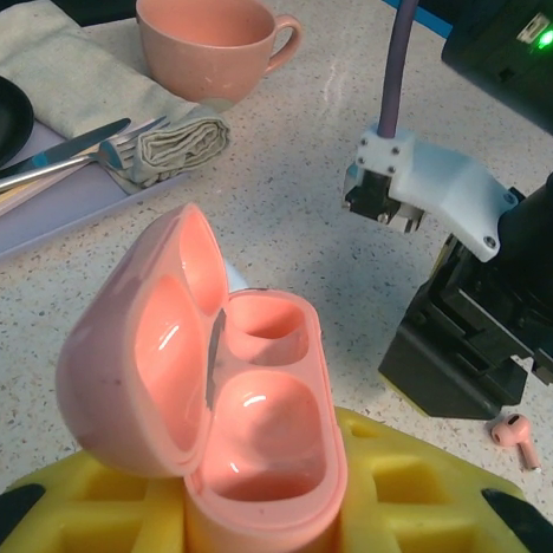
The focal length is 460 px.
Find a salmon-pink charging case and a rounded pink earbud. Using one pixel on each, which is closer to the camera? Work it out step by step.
Salmon-pink charging case: at (189, 381), depth ≈ 6.8 cm
Rounded pink earbud: at (512, 431), depth ≈ 26.7 cm
Depths: 6.8 < 26.7
Closer: salmon-pink charging case
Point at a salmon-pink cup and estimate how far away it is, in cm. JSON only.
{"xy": [197, 45], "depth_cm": 34.5}
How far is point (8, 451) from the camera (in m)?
0.229
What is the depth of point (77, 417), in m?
0.056
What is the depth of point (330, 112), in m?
0.457
